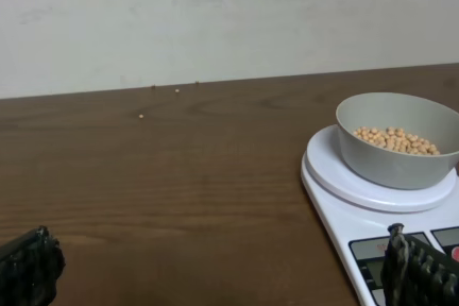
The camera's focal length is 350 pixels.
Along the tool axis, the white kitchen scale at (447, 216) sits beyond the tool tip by 166 mm.
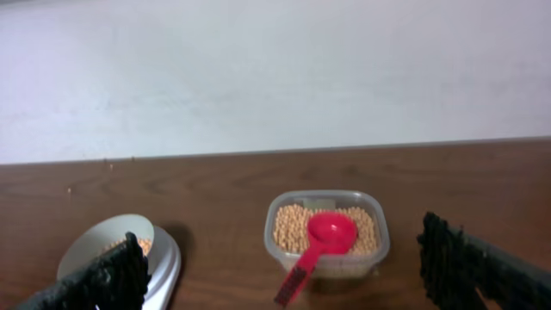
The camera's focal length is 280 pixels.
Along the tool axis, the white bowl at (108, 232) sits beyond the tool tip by 251 mm.
